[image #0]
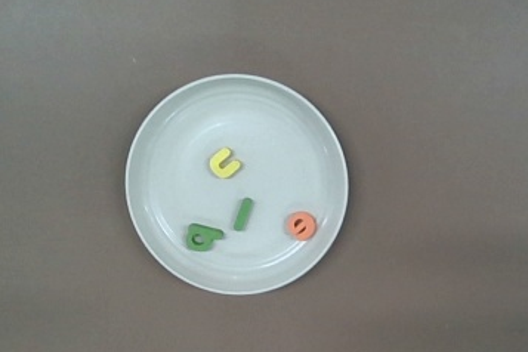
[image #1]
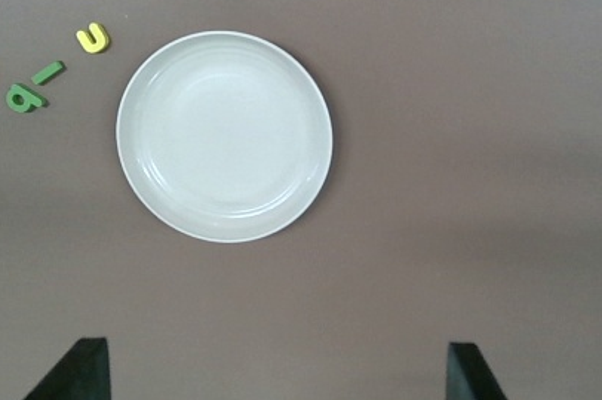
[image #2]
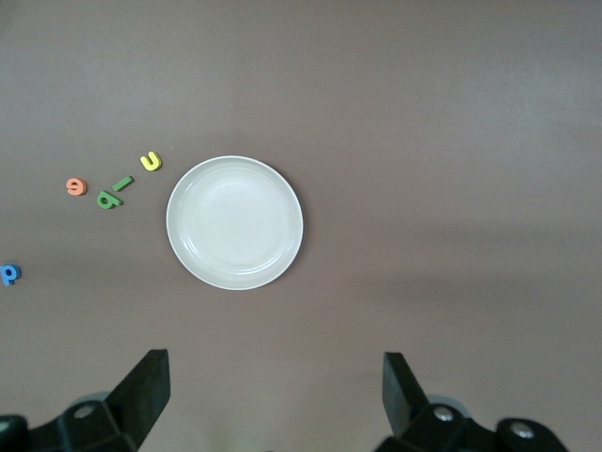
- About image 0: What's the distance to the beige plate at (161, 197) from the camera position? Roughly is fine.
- Approximately 53 centimetres
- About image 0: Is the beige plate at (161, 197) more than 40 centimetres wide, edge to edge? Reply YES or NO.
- NO
